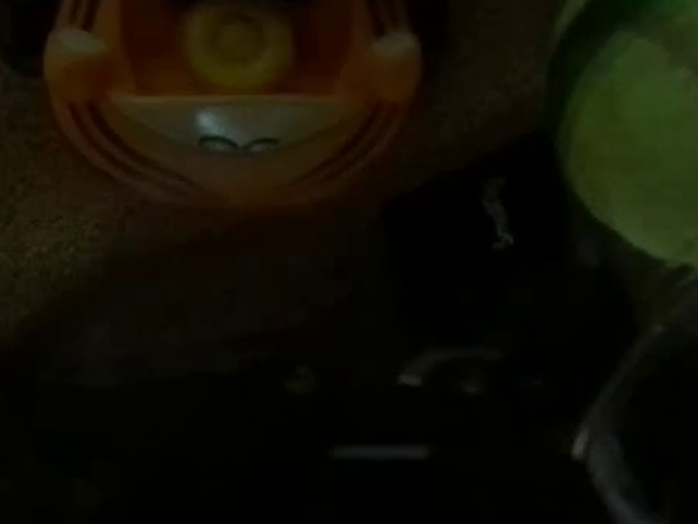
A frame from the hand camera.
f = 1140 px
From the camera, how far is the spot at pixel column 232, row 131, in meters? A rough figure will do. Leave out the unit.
0.22
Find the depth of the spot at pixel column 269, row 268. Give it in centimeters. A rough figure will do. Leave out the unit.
33
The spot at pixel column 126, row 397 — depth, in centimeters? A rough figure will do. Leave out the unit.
33
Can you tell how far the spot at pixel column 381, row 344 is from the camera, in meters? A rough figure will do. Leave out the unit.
0.35
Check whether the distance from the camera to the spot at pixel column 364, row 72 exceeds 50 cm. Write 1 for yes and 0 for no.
0
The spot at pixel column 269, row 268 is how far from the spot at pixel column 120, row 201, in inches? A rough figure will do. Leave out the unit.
2
